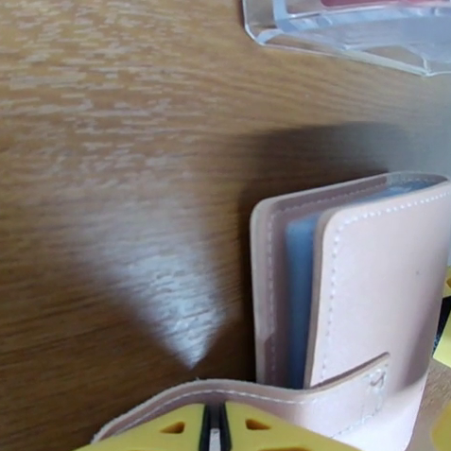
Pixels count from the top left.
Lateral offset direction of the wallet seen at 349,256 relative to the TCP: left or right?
right
